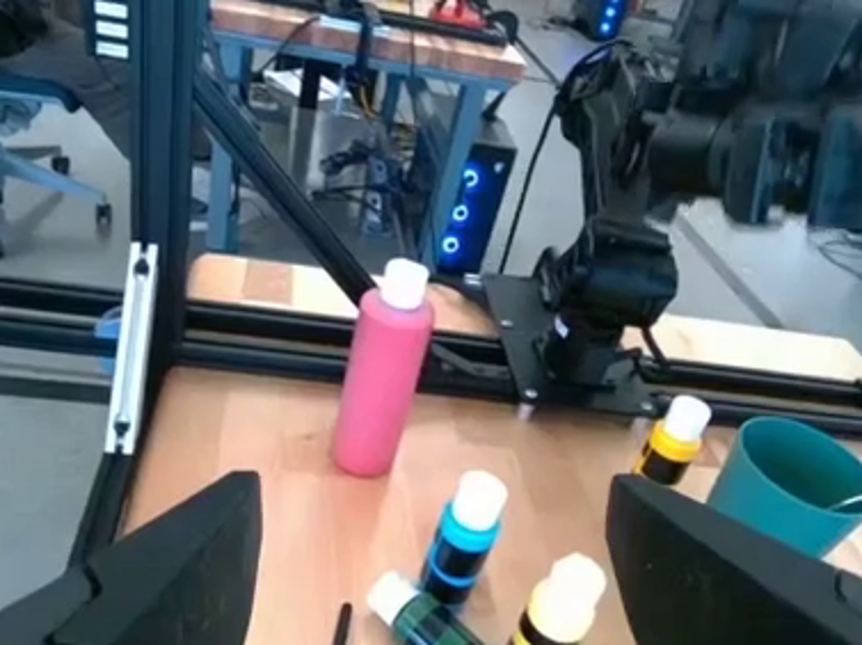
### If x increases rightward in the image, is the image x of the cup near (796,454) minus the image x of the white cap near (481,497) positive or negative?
positive

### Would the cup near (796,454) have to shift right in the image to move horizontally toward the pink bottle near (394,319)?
no

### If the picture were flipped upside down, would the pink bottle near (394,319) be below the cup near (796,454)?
yes

